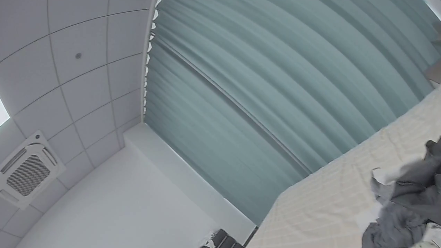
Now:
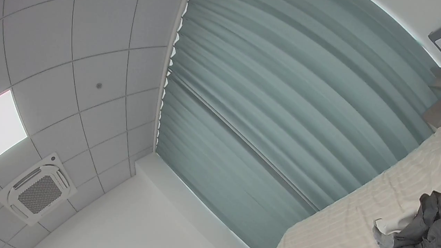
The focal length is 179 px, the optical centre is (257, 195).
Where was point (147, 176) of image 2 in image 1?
[136, 147]
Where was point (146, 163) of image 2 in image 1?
[134, 134]
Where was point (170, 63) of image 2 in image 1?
[152, 26]
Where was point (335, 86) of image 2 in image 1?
[329, 38]
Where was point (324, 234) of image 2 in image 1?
[316, 195]
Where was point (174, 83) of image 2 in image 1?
[159, 47]
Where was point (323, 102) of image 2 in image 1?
[316, 55]
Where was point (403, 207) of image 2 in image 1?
[405, 159]
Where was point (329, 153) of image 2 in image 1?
[324, 111]
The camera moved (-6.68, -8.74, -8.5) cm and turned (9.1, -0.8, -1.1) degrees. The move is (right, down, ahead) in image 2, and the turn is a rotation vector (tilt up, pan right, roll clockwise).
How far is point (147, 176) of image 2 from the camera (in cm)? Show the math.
Match in image 1: (136, 147)
Lens distortion: too large to triangulate
Estimated depth ≈ 290.3 cm
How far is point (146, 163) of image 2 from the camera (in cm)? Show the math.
Match in image 1: (134, 134)
Lens distortion: too large to triangulate
Estimated depth ≈ 298.8 cm
